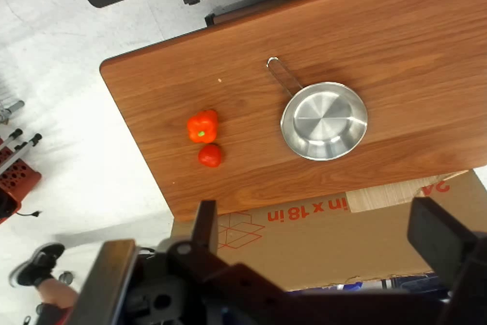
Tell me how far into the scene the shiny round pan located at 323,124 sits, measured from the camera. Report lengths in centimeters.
58.9 centimeters.
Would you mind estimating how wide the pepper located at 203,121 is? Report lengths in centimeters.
Approximately 4.7 centimeters.
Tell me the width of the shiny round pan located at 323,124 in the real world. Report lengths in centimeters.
I'd say 13.5 centimeters.
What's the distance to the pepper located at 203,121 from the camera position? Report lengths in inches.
About 21.5 inches.
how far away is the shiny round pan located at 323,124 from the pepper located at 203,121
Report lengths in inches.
7.8 inches
